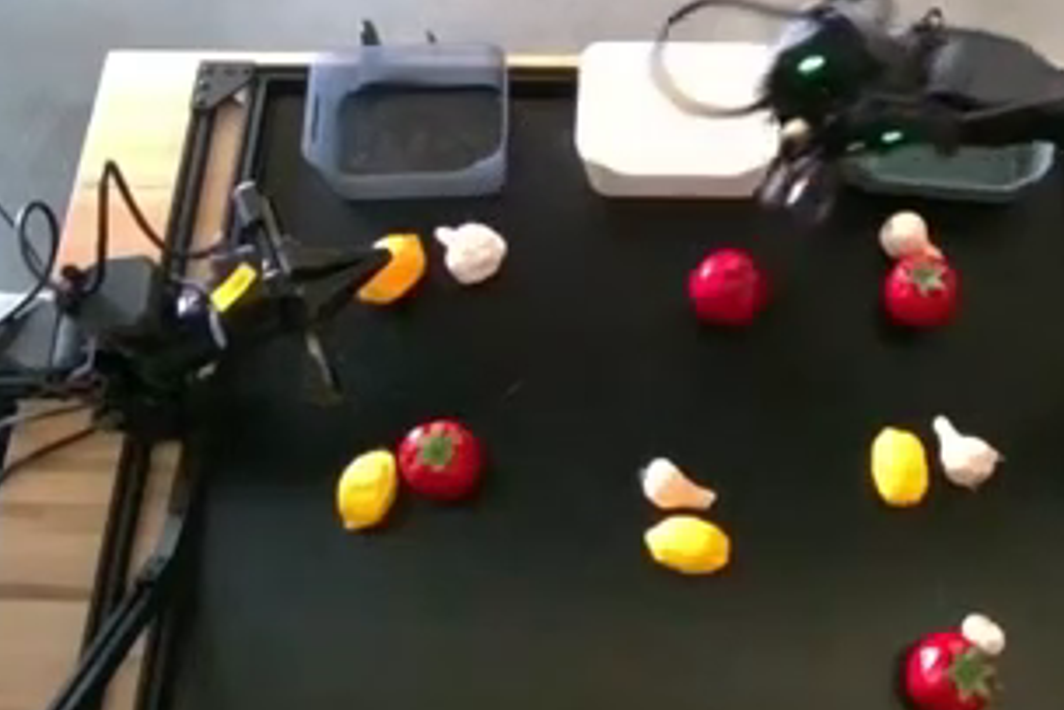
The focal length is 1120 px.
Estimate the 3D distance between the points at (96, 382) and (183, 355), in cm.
6.6
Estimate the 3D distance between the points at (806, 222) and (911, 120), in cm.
16.4
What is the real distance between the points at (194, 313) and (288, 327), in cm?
7.1
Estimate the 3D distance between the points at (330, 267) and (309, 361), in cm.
8.0
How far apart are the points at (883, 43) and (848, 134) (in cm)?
10.5
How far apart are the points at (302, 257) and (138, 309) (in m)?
0.134
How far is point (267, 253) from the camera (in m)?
0.885
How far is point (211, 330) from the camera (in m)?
0.859
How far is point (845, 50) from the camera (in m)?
0.799
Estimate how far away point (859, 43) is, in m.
0.799
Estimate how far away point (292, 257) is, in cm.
87.4
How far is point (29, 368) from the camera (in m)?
0.854
